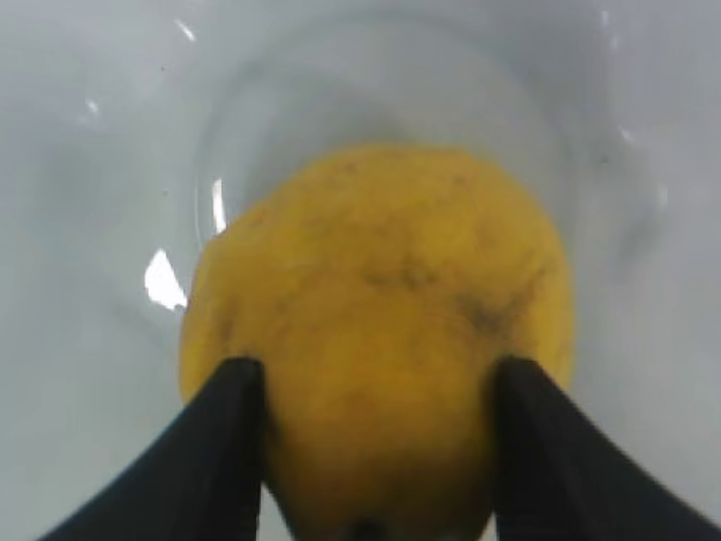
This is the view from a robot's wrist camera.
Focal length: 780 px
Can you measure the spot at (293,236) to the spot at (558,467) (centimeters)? 5.3 centimeters
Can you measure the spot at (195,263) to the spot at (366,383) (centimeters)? 9.1 centimeters
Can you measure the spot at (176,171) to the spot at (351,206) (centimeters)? 7.2 centimeters
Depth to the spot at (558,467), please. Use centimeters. 8.8 centimeters
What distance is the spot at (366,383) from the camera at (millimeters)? 100 millimeters
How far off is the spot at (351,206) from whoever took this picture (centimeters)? 12.1 centimeters
